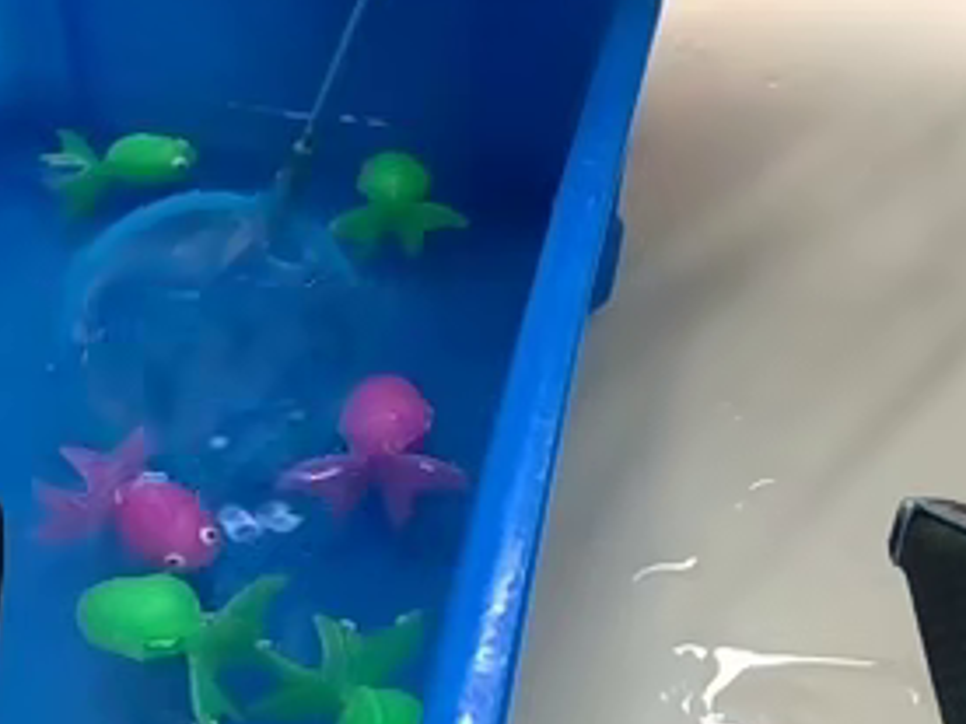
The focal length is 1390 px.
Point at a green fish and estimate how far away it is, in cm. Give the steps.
Position in the image: (138, 159)
Edge pixels: (54, 173), (190, 173)
Apparent size = 190 - 54 = 136 px
Actual size ≈ 3.6 cm
Distance from the camera = focal length × actual size / apparent size = 1390 × 3.6 / 136 = 36.8 cm
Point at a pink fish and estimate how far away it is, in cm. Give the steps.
Position in the image: (390, 417)
Edge pixels: (351, 508), (430, 410)
Apparent size = √((430 - 351)² + (508 - 410)²) = 126 px
Actual size ≈ 2.7 cm
Distance from the camera = focal length × actual size / apparent size = 1390 × 2.7 / 126 = 29.8 cm
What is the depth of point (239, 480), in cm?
27.9
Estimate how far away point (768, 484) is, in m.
0.306
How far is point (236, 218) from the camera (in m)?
0.341
